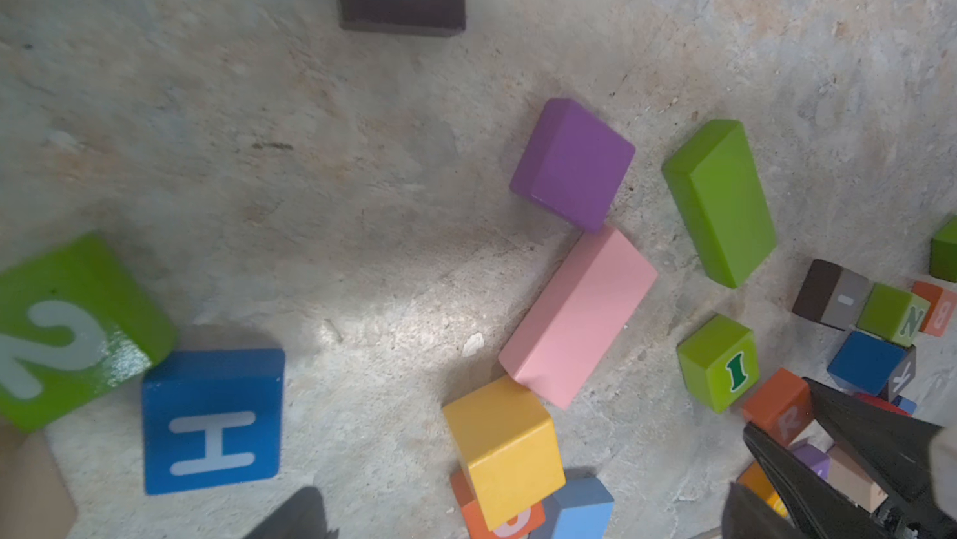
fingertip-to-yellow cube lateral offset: 0.3 in to the left.
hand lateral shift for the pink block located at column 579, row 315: 0.7 in to the right.
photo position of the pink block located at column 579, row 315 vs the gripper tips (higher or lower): Higher.
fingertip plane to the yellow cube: 1.2 in.
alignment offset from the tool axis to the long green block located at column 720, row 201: 2.9 in to the right, 1.2 in up.
